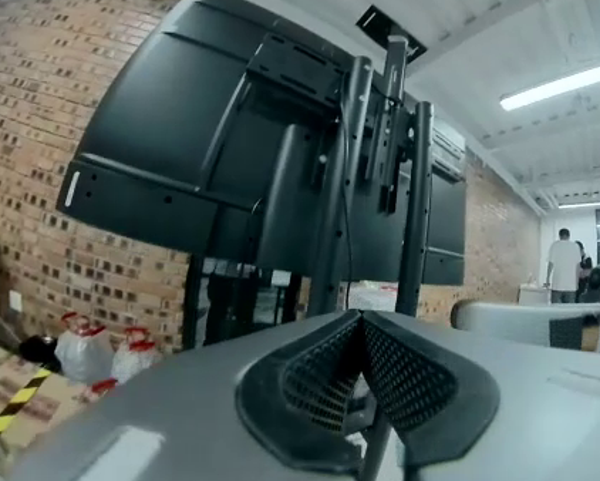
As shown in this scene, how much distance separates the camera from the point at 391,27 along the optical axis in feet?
1.435

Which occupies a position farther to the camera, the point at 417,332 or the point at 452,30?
the point at 452,30

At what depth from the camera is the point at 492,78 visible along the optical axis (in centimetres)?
103.6

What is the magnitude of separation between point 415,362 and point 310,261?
1.085 ft

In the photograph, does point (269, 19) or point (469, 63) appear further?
point (469, 63)

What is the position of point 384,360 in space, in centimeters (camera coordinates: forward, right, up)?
(8.8, 3.6, -5.6)

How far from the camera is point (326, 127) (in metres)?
0.400

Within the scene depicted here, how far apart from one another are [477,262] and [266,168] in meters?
2.261

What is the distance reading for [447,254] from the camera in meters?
0.567

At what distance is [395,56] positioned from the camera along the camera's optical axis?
431mm

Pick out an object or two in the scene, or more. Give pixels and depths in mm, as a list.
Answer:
- stand (374, 178): 433 mm

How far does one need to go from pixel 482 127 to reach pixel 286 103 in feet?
8.404

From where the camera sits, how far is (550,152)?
1.399 metres

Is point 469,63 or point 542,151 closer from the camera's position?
point 469,63

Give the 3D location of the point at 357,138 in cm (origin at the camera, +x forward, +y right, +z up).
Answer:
(35.1, 9.9, 18.5)

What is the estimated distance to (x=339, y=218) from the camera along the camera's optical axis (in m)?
0.341

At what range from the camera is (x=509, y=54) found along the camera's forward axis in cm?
75.0

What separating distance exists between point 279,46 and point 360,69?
0.581 ft
